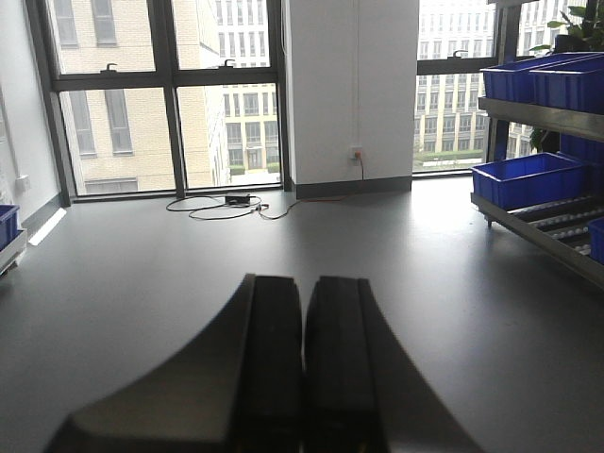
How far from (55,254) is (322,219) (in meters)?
1.53

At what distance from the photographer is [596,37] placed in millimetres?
2875

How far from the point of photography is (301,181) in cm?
331.0

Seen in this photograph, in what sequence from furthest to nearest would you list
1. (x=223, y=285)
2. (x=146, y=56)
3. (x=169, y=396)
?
(x=146, y=56)
(x=223, y=285)
(x=169, y=396)

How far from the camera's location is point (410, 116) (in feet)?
10.82

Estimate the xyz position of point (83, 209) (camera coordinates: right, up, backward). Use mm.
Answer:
(-1464, -35, -3326)

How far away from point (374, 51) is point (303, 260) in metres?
1.62

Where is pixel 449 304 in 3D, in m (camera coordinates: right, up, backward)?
(0.642, -0.400, -1.879)

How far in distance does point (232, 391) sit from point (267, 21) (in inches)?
140.01

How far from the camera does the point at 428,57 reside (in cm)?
351.0

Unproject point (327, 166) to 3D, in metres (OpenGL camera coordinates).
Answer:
(0.270, 0.274, -3.307)

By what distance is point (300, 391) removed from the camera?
0.08 meters

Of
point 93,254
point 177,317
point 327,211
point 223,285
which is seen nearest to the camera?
point 177,317

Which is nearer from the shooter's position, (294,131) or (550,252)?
(550,252)

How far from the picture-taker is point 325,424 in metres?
0.07

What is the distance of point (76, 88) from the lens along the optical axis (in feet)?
11.00

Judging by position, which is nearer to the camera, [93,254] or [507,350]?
[507,350]

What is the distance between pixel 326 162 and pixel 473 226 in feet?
3.57

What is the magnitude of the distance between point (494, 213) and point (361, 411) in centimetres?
252.5

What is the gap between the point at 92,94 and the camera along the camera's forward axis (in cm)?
337.8

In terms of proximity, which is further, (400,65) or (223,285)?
(400,65)

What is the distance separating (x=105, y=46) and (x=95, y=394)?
2.60 meters

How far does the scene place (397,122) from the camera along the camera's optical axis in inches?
129.65
